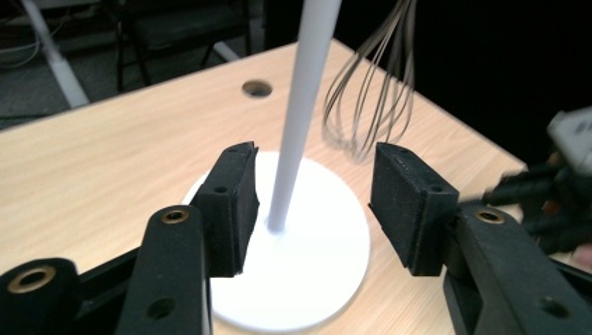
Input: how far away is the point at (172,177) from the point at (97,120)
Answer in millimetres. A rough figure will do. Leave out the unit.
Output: 143
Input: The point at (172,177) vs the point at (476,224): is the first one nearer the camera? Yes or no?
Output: No
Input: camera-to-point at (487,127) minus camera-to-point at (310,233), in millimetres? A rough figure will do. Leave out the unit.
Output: 692
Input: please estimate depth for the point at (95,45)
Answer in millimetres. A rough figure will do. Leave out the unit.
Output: 1535
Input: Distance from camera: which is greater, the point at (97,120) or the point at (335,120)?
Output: point at (335,120)
